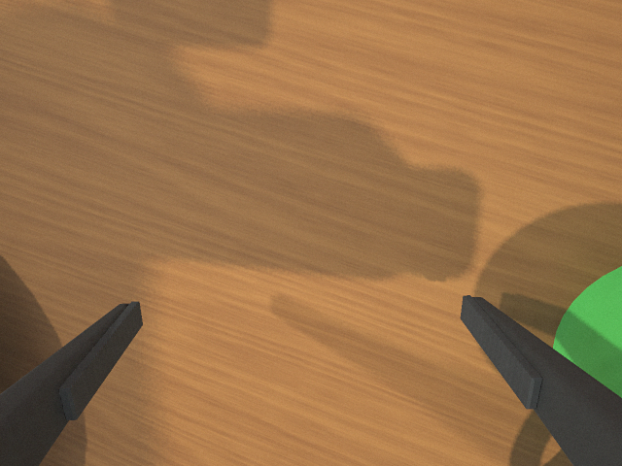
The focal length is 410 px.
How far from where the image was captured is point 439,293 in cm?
14.6

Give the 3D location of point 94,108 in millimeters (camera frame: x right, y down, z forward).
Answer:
(-82, -47, 154)

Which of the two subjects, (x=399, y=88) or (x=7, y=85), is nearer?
(x=399, y=88)

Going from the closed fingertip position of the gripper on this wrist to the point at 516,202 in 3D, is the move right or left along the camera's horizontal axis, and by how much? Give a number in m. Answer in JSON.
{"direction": "right", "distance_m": 0.070}

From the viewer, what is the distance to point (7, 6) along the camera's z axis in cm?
15.0

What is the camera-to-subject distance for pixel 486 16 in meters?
0.121

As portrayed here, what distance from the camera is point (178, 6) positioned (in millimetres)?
138

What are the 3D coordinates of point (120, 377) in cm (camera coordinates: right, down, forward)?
(-8.8, 6.7, 18.7)

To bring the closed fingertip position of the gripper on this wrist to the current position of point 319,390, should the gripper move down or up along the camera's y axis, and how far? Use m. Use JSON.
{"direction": "down", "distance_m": 0.042}

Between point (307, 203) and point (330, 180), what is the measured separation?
0.012 meters

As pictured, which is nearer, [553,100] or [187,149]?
[553,100]

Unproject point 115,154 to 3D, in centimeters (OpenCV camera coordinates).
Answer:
(-7.6, -3.0, 15.8)

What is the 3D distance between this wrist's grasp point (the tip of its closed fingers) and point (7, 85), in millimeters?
147

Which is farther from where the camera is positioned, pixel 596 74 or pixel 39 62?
pixel 39 62

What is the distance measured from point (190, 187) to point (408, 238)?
0.083 meters

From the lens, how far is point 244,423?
18.0cm

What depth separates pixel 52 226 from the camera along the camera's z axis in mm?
173

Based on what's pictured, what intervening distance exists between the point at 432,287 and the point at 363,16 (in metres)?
0.094

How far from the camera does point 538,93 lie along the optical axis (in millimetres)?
123

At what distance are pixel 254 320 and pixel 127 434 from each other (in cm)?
9.5

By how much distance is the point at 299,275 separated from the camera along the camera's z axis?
6.11 inches

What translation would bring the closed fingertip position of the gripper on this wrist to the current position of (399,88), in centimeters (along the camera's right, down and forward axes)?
(3.1, -7.0, 0.8)

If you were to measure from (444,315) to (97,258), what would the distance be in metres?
0.143

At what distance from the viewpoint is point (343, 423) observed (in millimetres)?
169

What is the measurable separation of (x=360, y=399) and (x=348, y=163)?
0.095 m
